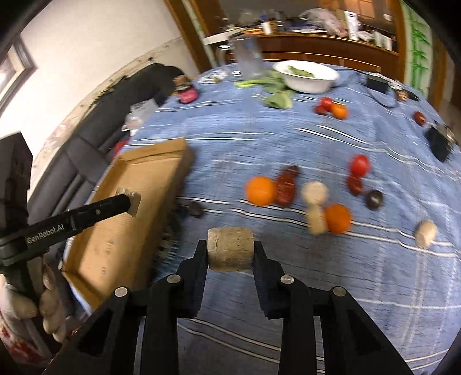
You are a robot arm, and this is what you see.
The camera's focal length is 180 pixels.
Query: Is the similar tan fruit at x=230, y=249 less than 0.6 inches wide?
Result: no
Query: Going from the similar tan fruit at x=230, y=249 to the tray at x=149, y=185, what are the camera-frame left/right, up/down and forward/back distances? Use inches. A rough figure will do.
Result: left: 6, up: 2, forward: 8
